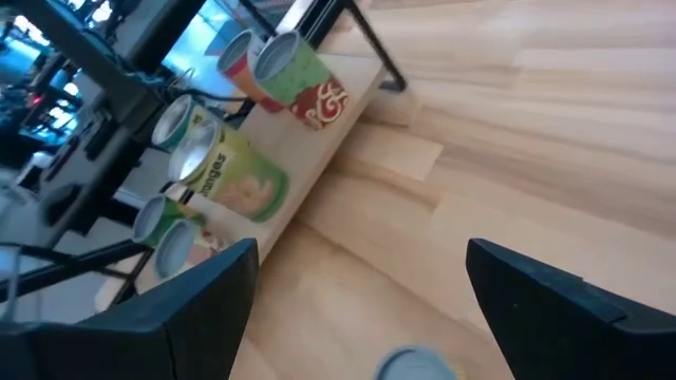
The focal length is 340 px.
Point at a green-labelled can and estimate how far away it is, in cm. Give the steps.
Pixel: (163, 210)
Edges: (132, 232), (187, 207)
Span in pixels = sqrt((187 - 132)**2 + (232 - 207)**2) = 60 px
Actual span ~ 7.1 cm
Distance = focal length * actual span / span in pixels = 340 * 7.1 / 60 = 40.2 cm
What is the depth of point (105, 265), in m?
0.46
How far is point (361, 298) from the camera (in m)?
0.31
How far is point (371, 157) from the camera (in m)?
0.38
